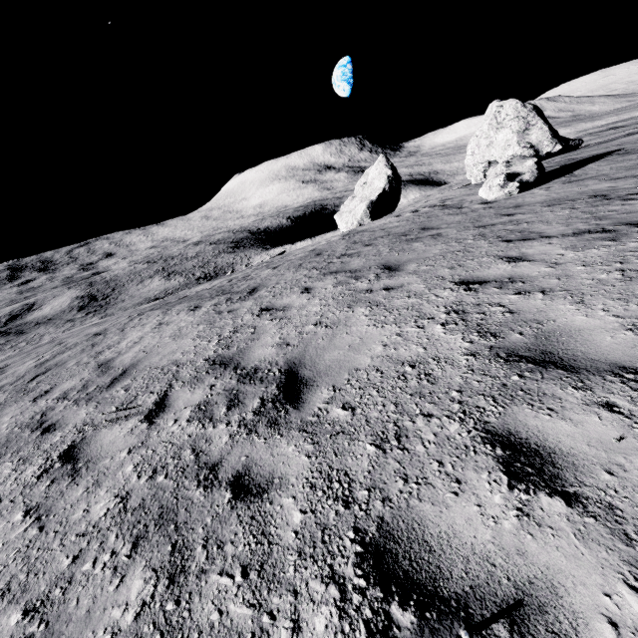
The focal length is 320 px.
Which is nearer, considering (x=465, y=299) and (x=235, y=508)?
(x=235, y=508)

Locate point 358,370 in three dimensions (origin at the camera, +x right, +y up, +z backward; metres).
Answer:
(0.45, -0.58, -3.61)

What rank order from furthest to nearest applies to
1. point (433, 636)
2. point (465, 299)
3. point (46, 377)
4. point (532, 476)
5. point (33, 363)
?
1. point (33, 363)
2. point (46, 377)
3. point (465, 299)
4. point (532, 476)
5. point (433, 636)

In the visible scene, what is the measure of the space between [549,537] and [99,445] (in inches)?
176

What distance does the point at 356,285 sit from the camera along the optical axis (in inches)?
256

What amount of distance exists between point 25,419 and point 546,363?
762 centimetres

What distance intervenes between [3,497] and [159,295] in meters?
66.3

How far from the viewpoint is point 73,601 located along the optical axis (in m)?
2.08

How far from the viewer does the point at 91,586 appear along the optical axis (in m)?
2.14

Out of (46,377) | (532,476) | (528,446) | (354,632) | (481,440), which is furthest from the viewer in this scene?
(46,377)

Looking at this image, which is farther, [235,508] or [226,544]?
[235,508]

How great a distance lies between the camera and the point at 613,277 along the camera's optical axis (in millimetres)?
3680

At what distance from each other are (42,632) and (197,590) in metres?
1.02

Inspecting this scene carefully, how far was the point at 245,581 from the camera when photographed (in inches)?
73.7

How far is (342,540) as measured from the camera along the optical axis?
1912 mm

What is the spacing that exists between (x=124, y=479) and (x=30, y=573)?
830 mm

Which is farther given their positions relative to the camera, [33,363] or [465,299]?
[33,363]

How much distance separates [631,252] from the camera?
13.5ft

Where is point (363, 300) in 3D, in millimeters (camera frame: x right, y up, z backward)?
(776, 323, -5582)

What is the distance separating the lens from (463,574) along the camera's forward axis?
5.16 ft

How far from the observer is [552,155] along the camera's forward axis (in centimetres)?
2578

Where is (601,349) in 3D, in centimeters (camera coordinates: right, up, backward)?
(238, -26, -269)

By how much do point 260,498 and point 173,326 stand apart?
22.9ft
